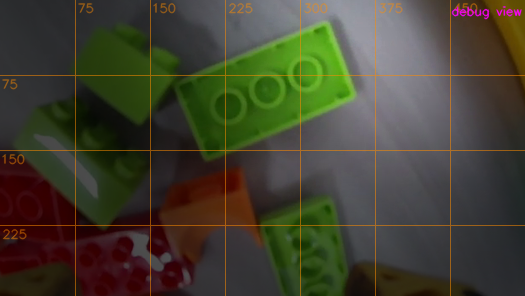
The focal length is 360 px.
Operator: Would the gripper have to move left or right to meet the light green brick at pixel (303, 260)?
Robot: Right
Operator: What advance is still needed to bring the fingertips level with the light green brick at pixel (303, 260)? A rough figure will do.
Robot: Roughly 0.04 m
